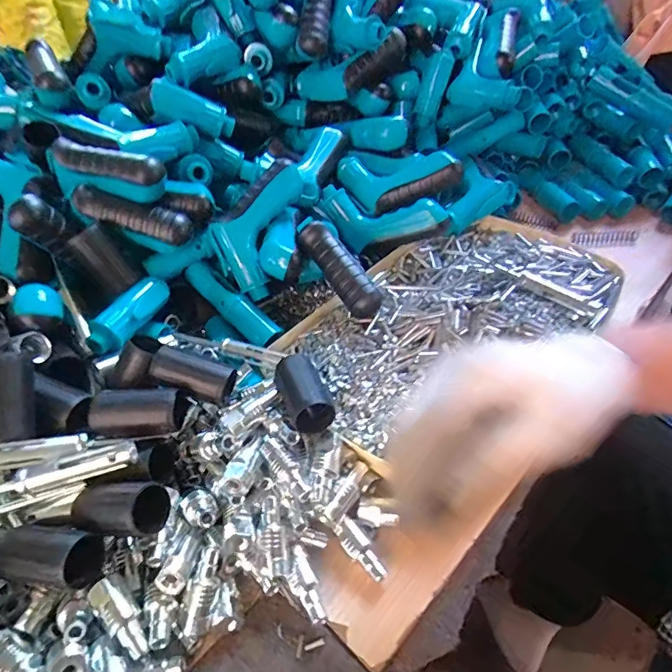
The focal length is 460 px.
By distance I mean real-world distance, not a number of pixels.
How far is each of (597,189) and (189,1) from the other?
0.58m

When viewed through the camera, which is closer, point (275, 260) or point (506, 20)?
point (275, 260)

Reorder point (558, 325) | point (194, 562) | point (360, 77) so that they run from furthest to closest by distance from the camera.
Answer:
point (360, 77) → point (558, 325) → point (194, 562)

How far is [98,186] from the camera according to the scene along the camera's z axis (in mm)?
426

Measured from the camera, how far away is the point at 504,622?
71.0cm

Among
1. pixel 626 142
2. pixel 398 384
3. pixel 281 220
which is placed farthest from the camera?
pixel 626 142

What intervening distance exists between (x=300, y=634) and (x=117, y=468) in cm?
16.9

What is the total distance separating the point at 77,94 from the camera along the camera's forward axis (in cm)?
51.4

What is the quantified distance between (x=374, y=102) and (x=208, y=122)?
22.0 centimetres

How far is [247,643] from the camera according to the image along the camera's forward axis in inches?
12.49

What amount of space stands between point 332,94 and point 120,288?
35.0cm

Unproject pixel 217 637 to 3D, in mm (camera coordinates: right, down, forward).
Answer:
(-82, 210, 322)

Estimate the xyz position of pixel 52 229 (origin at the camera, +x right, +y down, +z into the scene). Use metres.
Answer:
(-0.250, -0.094, 0.409)

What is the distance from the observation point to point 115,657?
0.935ft

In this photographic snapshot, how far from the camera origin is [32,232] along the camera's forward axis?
1.321 ft

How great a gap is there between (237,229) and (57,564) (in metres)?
0.31

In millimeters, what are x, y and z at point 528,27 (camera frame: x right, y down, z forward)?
(255, -409, 615)

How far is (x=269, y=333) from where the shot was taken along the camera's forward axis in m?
0.45

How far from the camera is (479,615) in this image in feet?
2.69

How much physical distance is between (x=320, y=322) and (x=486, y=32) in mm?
451

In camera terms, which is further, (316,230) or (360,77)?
(360,77)

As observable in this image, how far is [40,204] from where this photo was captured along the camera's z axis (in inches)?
15.89

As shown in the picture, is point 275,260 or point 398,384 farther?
point 275,260
